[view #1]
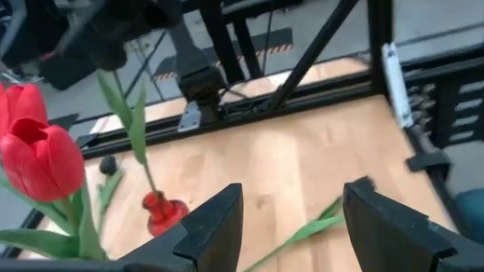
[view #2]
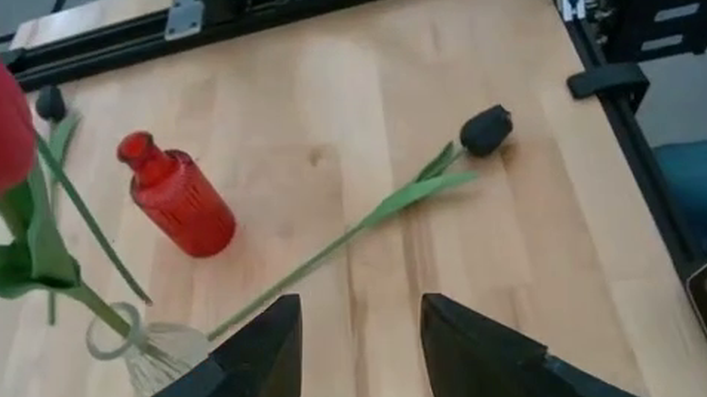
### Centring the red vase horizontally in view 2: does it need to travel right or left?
right

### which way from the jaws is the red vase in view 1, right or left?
left

